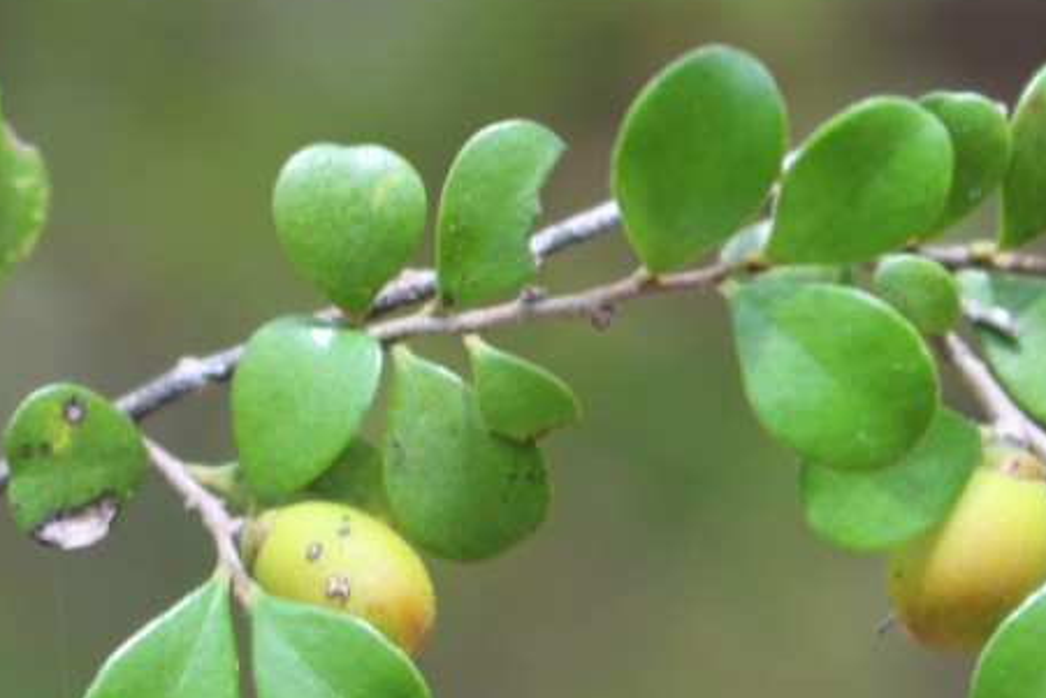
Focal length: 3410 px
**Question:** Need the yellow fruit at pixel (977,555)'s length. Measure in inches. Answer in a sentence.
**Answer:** The maximum extent of the yellow fruit at pixel (977,555) is roughly 0.5 in.

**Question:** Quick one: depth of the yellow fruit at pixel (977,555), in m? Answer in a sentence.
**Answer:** From where the picture was taken, the yellow fruit at pixel (977,555) is about 0.203 m away.

